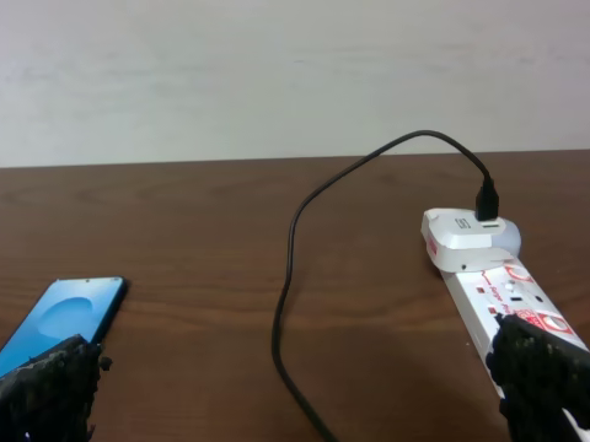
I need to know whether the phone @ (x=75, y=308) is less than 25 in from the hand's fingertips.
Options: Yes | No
Yes
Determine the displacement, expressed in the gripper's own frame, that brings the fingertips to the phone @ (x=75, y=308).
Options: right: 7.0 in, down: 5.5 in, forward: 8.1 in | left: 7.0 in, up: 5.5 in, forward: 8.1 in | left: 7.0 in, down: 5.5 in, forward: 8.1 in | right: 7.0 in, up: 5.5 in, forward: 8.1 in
left: 7.0 in, down: 5.5 in, forward: 8.1 in
